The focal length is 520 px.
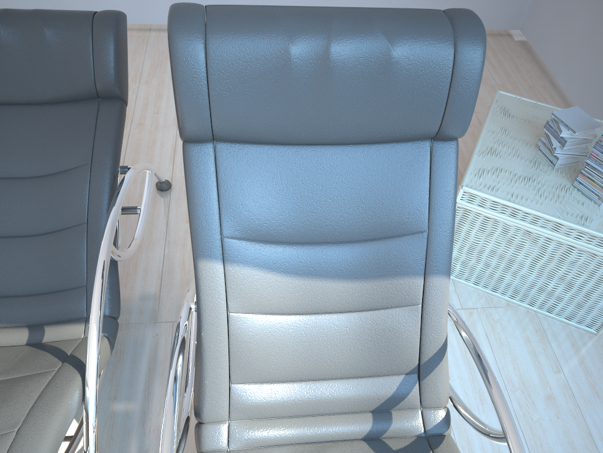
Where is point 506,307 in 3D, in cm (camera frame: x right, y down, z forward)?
(87, 34, 221)

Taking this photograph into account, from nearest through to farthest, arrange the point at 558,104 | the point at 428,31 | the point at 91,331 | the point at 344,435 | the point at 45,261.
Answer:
the point at 428,31
the point at 91,331
the point at 344,435
the point at 45,261
the point at 558,104

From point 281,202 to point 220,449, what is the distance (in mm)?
662

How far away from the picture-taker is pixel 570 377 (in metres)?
2.01

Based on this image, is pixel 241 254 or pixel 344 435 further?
pixel 344 435

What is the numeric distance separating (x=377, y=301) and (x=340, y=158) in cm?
39

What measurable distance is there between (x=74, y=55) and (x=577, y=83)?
2840mm

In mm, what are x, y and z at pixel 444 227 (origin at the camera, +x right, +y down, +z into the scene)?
(374, 2, 1362)

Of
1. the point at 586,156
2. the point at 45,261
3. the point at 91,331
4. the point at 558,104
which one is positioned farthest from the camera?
the point at 558,104

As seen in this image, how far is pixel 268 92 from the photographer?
121cm

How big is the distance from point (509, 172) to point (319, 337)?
1.09 m

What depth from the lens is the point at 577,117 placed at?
198cm

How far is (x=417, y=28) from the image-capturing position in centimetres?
120

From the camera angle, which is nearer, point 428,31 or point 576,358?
point 428,31

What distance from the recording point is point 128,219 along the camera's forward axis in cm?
240

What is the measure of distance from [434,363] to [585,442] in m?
0.85

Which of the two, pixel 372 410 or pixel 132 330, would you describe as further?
pixel 132 330

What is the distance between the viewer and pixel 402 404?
1452mm

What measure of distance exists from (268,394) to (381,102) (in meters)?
0.82

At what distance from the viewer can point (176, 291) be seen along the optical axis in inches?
84.9

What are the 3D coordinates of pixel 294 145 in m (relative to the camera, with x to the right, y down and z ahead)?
(-0.02, -0.21, 1.34)

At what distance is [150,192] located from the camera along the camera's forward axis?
6.92 feet

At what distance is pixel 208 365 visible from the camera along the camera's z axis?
53.5 inches
